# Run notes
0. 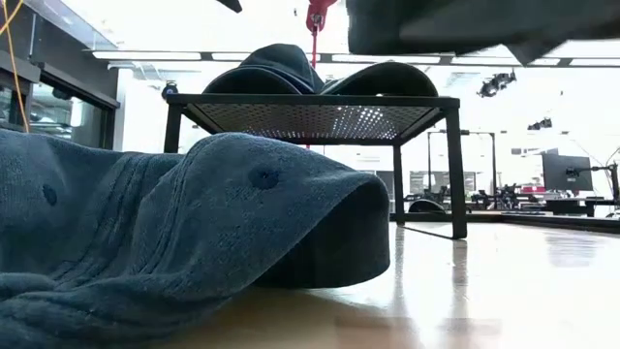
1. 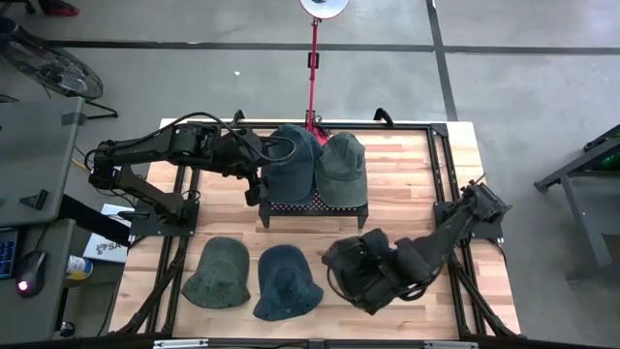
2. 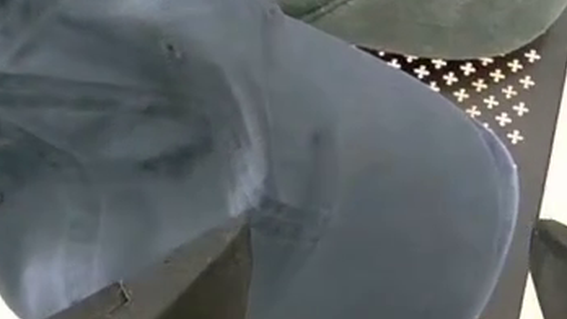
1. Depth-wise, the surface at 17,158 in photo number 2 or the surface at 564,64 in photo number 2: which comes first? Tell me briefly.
The surface at 17,158 in photo number 2, I think.
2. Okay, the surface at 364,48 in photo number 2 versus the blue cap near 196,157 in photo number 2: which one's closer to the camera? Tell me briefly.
The closer one is the blue cap near 196,157 in photo number 2.
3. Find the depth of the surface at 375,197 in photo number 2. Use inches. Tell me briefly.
Approximately 8.0 inches.
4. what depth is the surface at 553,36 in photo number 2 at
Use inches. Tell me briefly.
The camera is 10.7 inches from the surface at 553,36 in photo number 2.
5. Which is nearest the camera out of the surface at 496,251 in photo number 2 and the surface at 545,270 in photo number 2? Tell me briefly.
Should be the surface at 545,270 in photo number 2.
